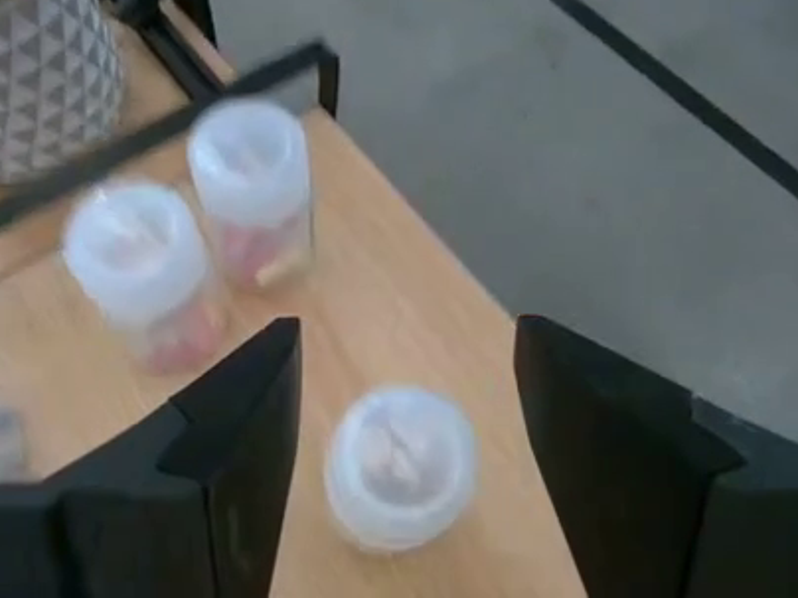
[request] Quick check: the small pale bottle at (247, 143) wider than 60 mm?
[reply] no
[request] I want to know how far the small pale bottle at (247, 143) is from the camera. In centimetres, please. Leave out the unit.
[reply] 17.2
